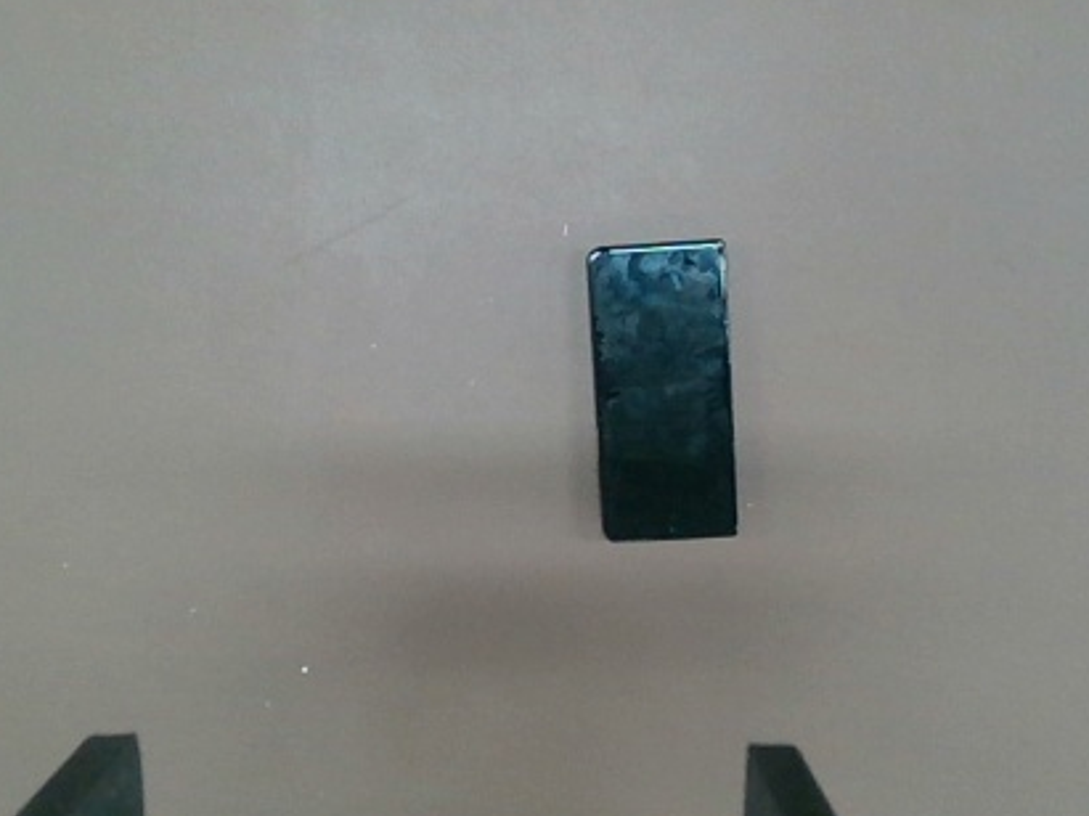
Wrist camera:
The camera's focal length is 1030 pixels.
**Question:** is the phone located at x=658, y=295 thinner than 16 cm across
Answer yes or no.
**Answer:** Yes

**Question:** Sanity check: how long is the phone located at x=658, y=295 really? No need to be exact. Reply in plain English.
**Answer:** I'd put the phone located at x=658, y=295 at 16 cm.

